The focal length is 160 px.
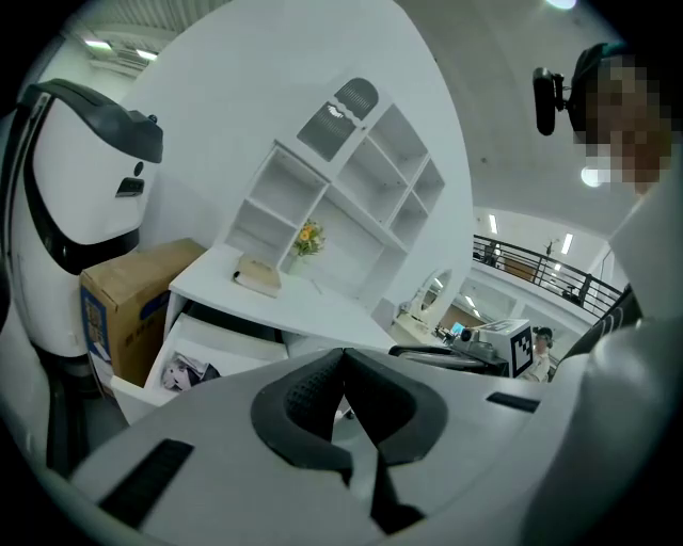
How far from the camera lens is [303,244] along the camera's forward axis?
89.0 centimetres

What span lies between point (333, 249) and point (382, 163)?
2.103ft

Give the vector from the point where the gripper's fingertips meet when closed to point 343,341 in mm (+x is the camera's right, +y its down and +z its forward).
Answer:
(-8, 207, 464)

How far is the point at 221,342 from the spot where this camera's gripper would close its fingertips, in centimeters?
50.1

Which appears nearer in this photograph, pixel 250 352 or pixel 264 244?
pixel 250 352

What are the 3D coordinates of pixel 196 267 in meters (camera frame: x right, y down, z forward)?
(-0.451, -0.016, 0.398)

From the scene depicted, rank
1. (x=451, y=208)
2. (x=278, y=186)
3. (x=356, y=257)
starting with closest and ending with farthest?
(x=278, y=186)
(x=356, y=257)
(x=451, y=208)

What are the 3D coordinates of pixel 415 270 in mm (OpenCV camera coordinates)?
(764, -20, 1610)

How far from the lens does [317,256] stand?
42.76 inches

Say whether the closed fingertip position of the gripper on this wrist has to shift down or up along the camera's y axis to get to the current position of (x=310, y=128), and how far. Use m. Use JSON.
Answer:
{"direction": "up", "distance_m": 0.695}

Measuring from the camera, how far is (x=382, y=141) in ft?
3.16

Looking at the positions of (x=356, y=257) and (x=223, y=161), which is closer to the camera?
(x=223, y=161)

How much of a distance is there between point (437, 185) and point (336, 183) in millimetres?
926

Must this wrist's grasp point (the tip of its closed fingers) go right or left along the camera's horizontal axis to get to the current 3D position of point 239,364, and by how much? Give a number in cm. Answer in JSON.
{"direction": "left", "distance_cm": 32.3}

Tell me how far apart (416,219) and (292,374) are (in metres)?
1.32

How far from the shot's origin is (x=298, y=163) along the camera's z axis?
0.63 m

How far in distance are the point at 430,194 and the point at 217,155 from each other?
1468 mm

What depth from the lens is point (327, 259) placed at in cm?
112.7

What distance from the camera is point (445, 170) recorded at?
4.407 ft

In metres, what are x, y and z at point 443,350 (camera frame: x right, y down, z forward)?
(0.156, 0.122, 0.213)

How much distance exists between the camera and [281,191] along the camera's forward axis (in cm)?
83.0

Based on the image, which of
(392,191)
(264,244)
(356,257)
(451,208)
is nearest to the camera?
(264,244)

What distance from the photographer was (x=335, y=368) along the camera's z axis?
0.311 ft

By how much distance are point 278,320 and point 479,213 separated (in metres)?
6.00

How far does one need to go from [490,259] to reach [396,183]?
5.37 m

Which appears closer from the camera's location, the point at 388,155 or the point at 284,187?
the point at 284,187

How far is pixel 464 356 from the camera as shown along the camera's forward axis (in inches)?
7.02
